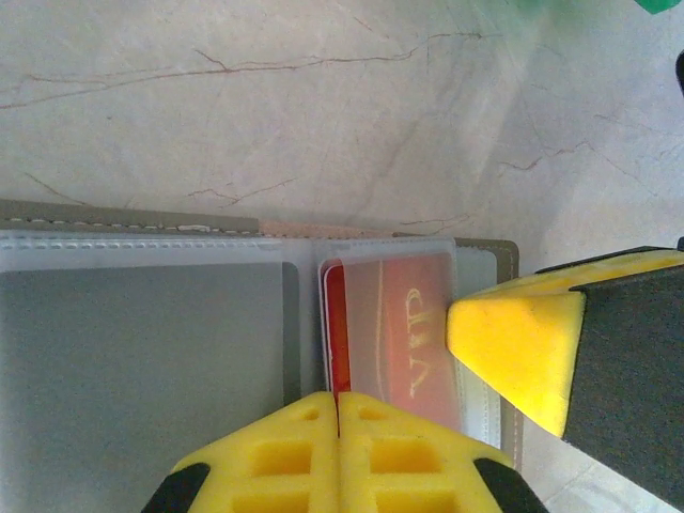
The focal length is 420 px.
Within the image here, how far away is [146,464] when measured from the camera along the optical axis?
0.082m

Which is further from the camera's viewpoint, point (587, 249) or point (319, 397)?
point (587, 249)

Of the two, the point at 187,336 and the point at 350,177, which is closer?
the point at 187,336

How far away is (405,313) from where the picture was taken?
11.5 centimetres

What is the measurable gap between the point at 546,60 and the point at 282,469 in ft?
0.592

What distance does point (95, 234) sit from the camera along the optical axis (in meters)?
0.078

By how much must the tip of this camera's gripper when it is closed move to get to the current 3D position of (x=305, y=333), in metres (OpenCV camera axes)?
(-0.008, -0.017, 0.007)

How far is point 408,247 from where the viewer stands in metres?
0.117

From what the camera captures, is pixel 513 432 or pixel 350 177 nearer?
pixel 350 177

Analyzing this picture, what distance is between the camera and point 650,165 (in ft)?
0.772

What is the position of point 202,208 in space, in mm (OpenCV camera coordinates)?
(-29, -11, 92)

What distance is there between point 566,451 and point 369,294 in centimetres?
14.7

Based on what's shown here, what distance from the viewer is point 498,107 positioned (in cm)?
15.2

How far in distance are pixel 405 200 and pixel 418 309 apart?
33 millimetres

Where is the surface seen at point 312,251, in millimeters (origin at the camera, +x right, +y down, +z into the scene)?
(-6, -1, 101)

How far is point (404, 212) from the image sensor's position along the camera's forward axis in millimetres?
126

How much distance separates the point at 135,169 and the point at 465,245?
103 mm

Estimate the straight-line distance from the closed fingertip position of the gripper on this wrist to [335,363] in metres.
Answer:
0.013

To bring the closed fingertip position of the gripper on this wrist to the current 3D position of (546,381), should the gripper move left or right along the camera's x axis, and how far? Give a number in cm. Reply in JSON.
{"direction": "right", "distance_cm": 4.9}

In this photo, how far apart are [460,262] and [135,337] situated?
0.311 ft

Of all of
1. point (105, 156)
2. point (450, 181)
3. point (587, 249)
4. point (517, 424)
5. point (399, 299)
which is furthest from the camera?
point (587, 249)

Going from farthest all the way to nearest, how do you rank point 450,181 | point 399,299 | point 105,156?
1. point 450,181
2. point 399,299
3. point 105,156

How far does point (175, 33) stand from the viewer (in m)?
0.088

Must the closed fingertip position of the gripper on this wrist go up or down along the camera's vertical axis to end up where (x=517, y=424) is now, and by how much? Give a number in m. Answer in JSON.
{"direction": "down", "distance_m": 0.028}

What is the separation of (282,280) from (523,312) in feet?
0.193

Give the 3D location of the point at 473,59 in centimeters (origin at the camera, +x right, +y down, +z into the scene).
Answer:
(4.8, -6.8, 14.3)

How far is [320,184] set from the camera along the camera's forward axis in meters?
0.109
